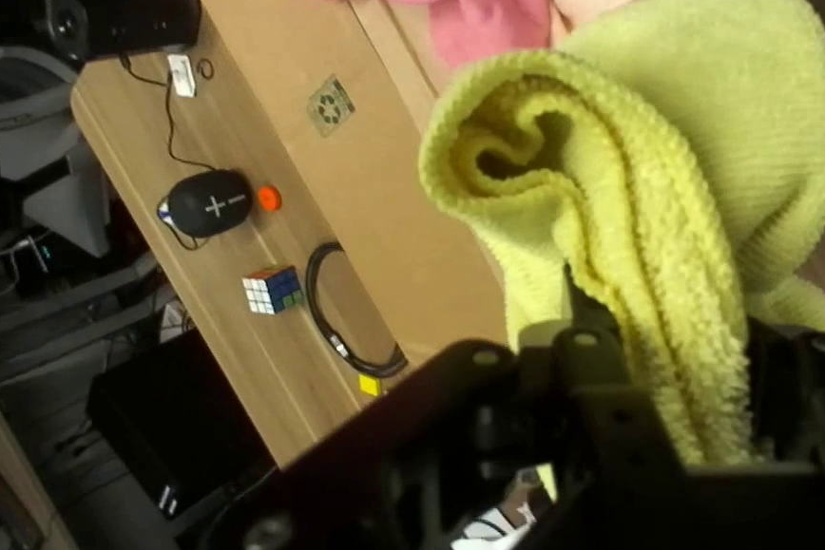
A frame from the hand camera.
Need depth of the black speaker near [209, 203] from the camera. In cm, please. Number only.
103.3
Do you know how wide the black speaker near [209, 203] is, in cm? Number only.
13.5
